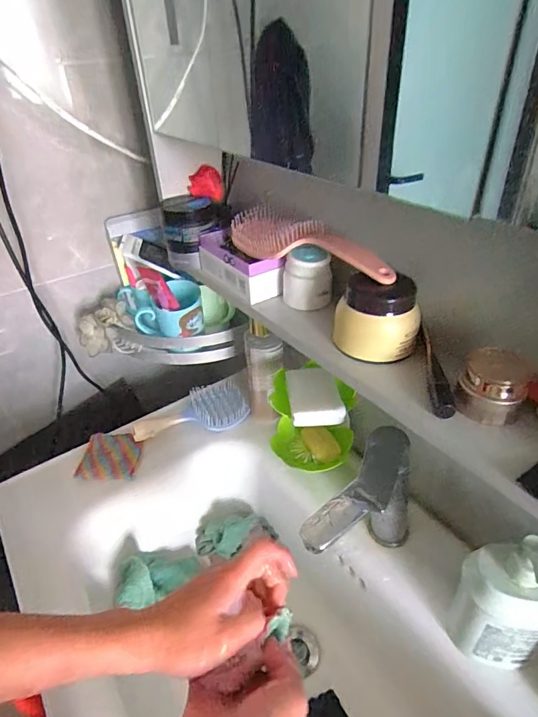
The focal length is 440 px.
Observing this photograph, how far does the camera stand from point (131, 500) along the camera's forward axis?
25.05 inches

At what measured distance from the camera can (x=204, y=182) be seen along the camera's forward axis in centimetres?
59.3

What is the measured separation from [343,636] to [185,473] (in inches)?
12.09

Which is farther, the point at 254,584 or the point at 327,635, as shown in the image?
the point at 327,635

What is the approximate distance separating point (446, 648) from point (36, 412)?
0.764 meters

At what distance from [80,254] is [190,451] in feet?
1.243

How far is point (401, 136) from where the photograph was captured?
1.151 meters

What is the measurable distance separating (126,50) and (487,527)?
2.513ft

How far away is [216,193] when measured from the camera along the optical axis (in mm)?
616

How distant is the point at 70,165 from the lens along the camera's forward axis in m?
0.649

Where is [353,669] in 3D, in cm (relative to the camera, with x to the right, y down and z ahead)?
(10.3, 37.9, 53.4)

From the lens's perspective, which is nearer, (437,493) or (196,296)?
(437,493)

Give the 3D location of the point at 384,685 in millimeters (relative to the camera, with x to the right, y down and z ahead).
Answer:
(134, 379, 508)

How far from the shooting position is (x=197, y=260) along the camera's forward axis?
1.941ft

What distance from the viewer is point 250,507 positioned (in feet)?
2.229

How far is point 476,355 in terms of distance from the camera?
360 mm

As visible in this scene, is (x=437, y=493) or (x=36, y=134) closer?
(x=437, y=493)

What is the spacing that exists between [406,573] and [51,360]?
67.8cm

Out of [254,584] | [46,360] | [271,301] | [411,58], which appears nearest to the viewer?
[254,584]

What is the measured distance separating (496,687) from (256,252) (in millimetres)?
520

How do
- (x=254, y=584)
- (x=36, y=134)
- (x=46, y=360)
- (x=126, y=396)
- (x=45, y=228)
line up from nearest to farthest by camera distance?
(x=254, y=584) → (x=36, y=134) → (x=45, y=228) → (x=46, y=360) → (x=126, y=396)

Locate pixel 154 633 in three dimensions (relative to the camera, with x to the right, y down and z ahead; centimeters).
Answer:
(-8.9, 21.3, 33.9)

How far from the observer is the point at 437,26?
0.996 m
